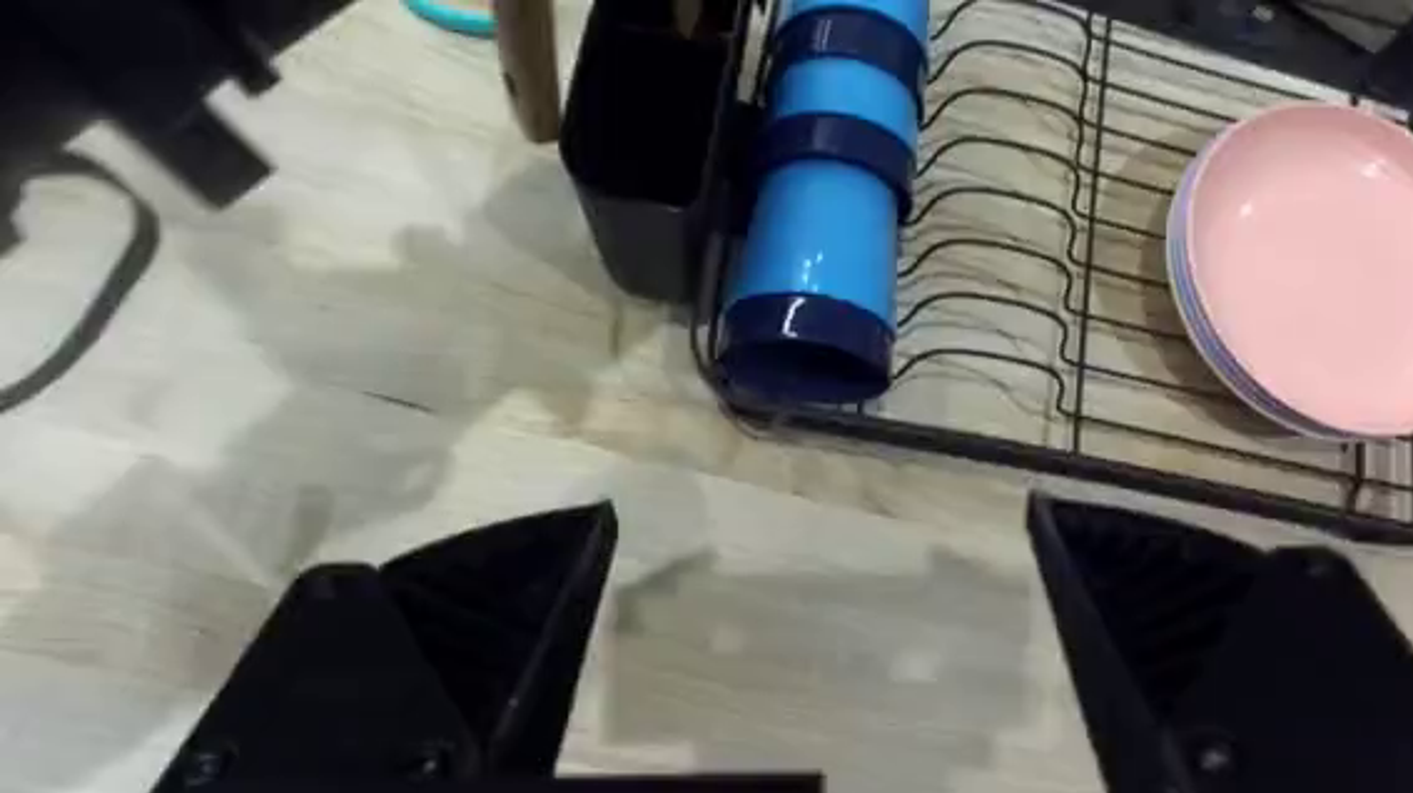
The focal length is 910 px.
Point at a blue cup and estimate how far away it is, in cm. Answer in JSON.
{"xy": [811, 310], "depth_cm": 35.5}
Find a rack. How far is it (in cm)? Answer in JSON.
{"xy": [1055, 382], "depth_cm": 47.0}
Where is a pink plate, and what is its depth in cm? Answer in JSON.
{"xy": [1341, 253], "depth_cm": 47.5}
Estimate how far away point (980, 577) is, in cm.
44.0
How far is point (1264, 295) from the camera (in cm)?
46.3
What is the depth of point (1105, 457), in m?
0.47
